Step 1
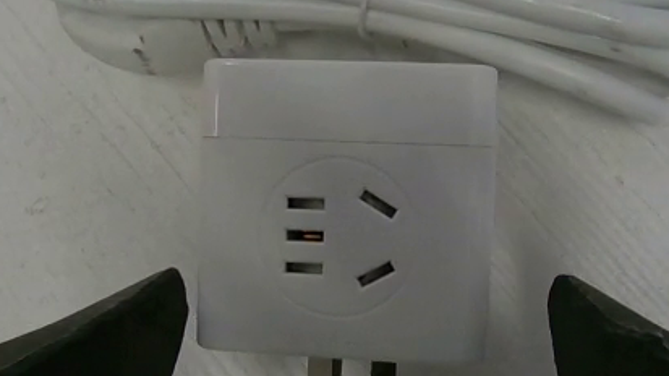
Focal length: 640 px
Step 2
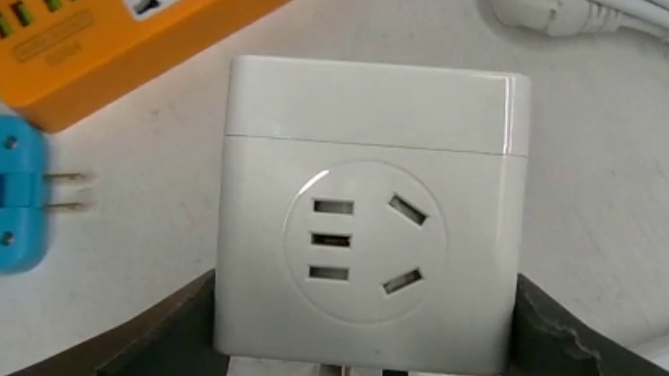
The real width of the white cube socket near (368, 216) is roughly 5.7 centimetres.
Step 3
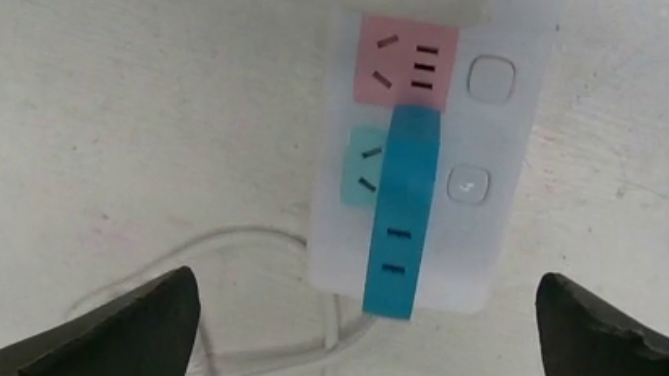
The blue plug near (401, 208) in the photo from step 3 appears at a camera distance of 18.9 centimetres.
